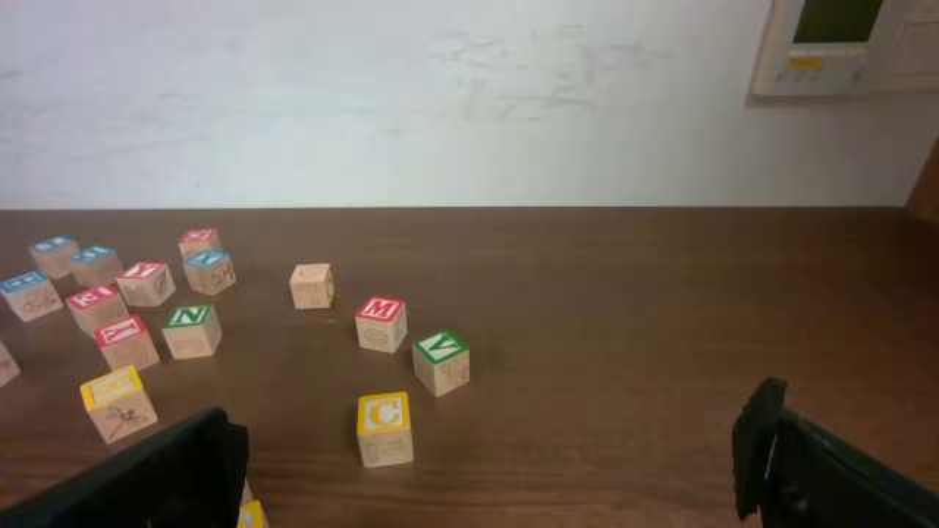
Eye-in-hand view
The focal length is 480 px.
Prompt: Which one is more in the foreground, the block @ (379,317) or the wooden cube @ (386,446)?
Response: Should be the wooden cube.

Prompt: 0.017 m wide hole, the block @ (379,317) pass or not
Response: nope

Prompt: Give your best guess for how wide the wooden cube @ (386,446) is.
Response: Around 0.030 m, I'd say.

